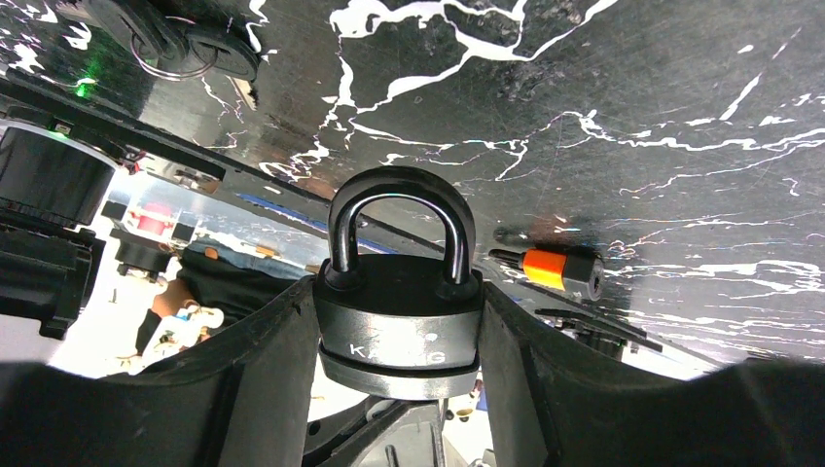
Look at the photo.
**Would you mind estimating how wide the black padlock @ (399, 302) is?
1) 1.1 inches 2) 2.1 inches**
2) 2.1 inches

